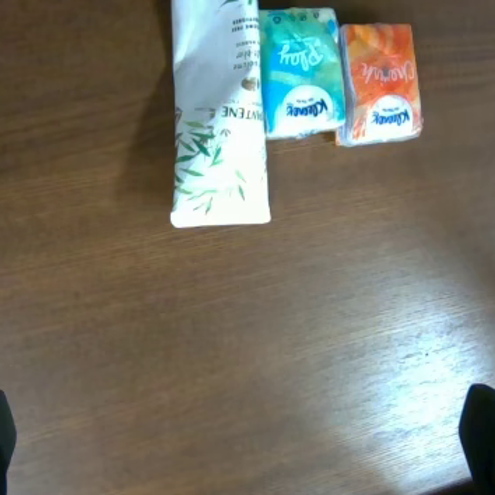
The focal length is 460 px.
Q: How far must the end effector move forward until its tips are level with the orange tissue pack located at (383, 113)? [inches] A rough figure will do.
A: The approach depth from the fingertips to the orange tissue pack located at (383, 113) is about 9 inches.
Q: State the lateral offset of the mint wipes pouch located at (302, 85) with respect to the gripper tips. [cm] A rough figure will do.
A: Laterally, the mint wipes pouch located at (302, 85) lies away from the gripper tips by 4 centimeters right.
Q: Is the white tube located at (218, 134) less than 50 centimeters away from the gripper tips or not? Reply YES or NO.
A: YES
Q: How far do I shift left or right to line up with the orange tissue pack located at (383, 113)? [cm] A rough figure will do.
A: To line the gripper up with the orange tissue pack located at (383, 113), it needs to move 9 centimeters right.
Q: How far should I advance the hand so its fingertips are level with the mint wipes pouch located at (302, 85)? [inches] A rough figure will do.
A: To be level with the mint wipes pouch located at (302, 85), the gripper must still advance 9 inches.
